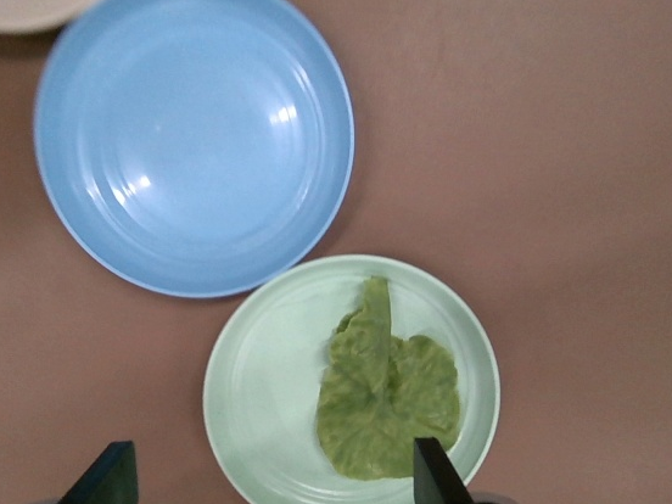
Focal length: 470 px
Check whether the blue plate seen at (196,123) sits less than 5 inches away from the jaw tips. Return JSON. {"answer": false}
